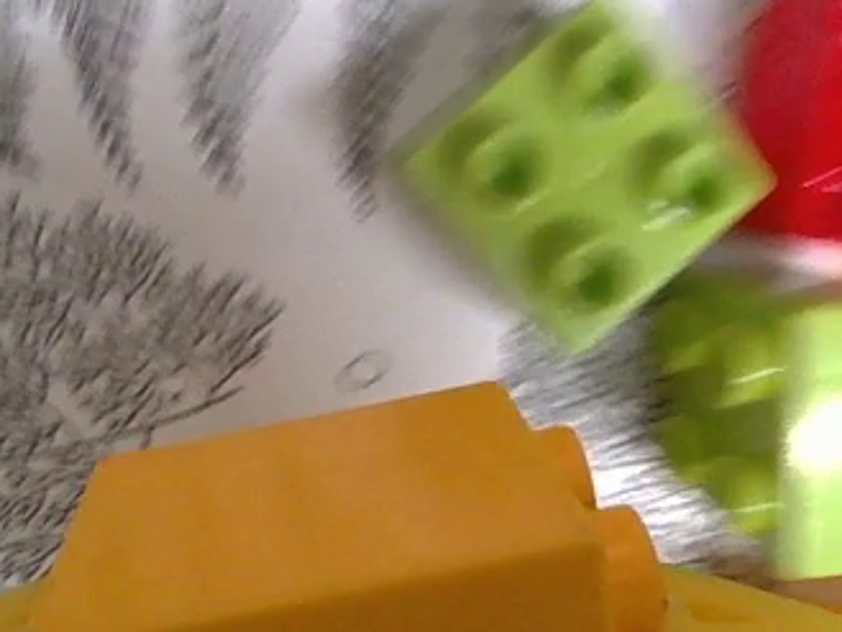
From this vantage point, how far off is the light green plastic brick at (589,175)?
114 mm
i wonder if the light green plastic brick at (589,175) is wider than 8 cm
no
